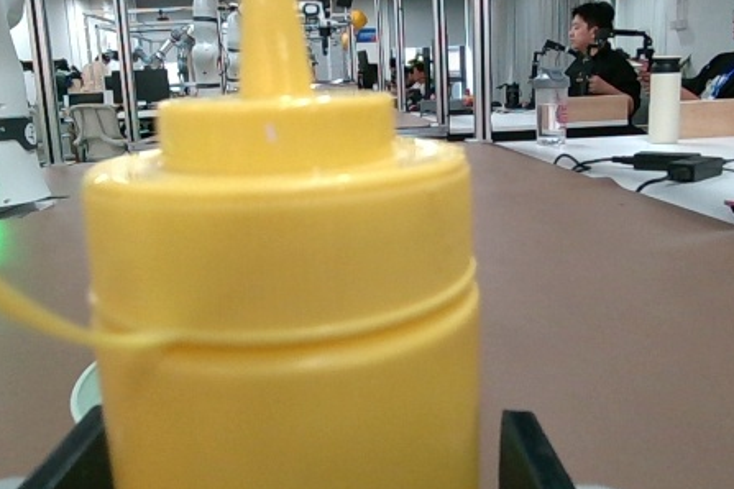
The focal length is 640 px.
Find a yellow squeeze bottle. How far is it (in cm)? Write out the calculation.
Position in the image: (294, 445)
Opposite edges: (89, 243), (470, 243)
Span in the image = 470 - 89 = 381 px
Physical span ~ 5.6 cm
Depth = focal length * physical span / span in the image = 640 * 5.6 / 381 = 9.4 cm
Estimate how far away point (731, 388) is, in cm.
34.8
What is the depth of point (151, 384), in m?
0.088
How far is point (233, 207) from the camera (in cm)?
7.9
